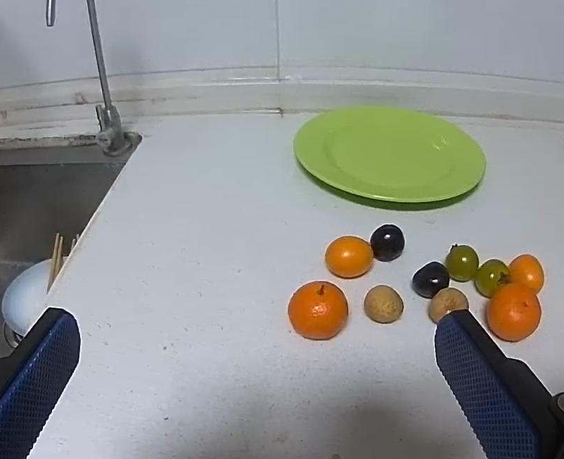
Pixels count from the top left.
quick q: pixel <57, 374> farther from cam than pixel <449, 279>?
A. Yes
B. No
B.
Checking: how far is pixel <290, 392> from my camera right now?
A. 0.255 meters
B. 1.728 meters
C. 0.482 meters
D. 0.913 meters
A.
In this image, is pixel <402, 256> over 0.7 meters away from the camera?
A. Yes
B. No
B.
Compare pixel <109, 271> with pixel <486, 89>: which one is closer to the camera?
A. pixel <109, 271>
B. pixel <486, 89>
A.
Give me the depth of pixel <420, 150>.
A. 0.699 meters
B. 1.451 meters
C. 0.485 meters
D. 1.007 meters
C.
